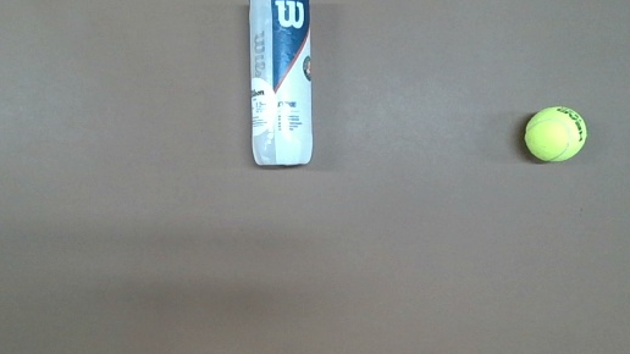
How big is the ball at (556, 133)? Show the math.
Actual size: about 6.5 cm
Opposite edges: (556, 106), (556, 161)
Apparent size = 161 - 106 = 55 px
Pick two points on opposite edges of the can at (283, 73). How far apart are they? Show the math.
Actual size: about 7.0 cm
Opposite edges: (251, 75), (310, 73)
Apparent size = sqrt((310 - 251)^2 + (75 - 73)^2) = 59 px
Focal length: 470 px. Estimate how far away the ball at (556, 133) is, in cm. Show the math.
Distance = focal length * actual size / apparent size = 470 * 6.5 / 55 = 55.5 cm
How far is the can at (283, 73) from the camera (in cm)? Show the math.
Distance = focal length * actual size / apparent size = 470 * 7.0 / 59 = 55.8 cm
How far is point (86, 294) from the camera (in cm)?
66.6
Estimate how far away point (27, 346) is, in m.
0.680
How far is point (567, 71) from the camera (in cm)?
59.3
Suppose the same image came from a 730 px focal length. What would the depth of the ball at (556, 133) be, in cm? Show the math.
Distance = focal length * actual size / apparent size = 730 * 6.5 / 55 = 86.3 cm
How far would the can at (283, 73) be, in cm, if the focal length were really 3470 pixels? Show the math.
Distance = focal length * actual size / apparent size = 3470 * 7.0 / 59 = 411.7 cm
